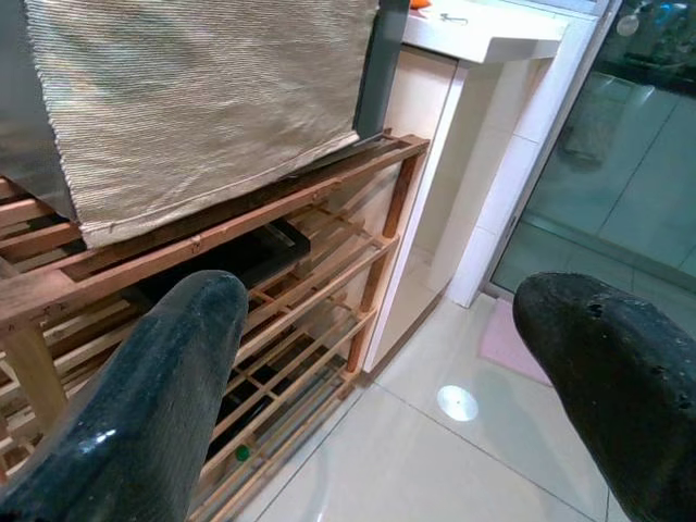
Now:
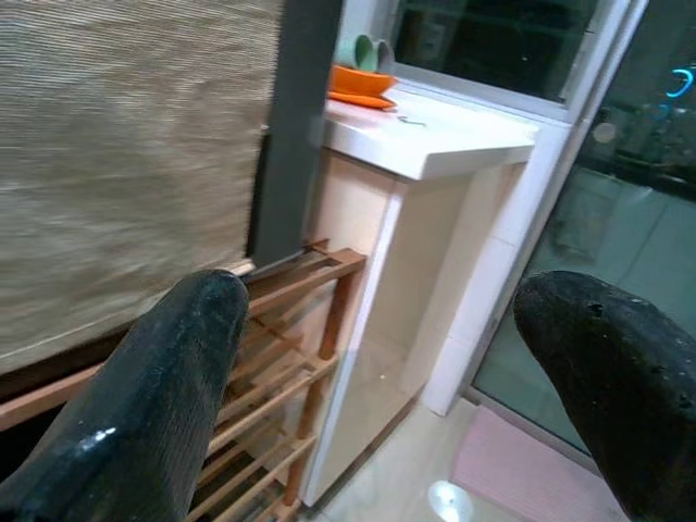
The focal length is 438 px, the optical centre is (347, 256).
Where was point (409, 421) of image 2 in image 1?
[439, 310]
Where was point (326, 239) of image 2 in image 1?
[390, 128]
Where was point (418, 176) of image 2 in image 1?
[482, 59]
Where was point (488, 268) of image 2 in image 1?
[512, 165]
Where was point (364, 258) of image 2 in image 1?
[427, 141]
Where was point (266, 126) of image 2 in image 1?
[378, 7]
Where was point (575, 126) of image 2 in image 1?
[601, 19]
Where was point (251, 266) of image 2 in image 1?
[356, 137]
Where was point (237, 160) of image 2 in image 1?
[359, 37]
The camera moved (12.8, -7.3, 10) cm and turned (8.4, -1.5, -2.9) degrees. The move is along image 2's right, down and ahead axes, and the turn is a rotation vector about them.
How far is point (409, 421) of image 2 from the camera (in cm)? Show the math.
In image 1: (439, 310)
Lens distortion: small
Without the rotation = (439, 310) rotated by (-8.4, 1.5, 2.9) degrees = (449, 383)
Shift in x = 449 - 409 = 40 px
Pixels from centre = 449 - 347 = 102 px
Depth = (focal length · move right - pixels from centre · move ahead) / shift = (438 · 12.8 - 102 · 10) / 40 = (5606.4 - 1020) / 40 = 4586.4 / 40 = 114.7 cm
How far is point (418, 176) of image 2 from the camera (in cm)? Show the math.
In image 1: (482, 59)
Lens distortion: small
Without the rotation = (482, 59) rotated by (-8.4, 1.5, 2.9) degrees = (495, 137)
Shift in x = 495 - 418 = 77 px
Pixels from centre = 495 - 347 = 148 px
Depth = (focal length · move right - pixels from centre · move ahead) / shift = (438 · 12.8 - 148 · 10) / 77 = (5606.4 - 1480) / 77 = 4126.4 / 77 = 53.6 cm
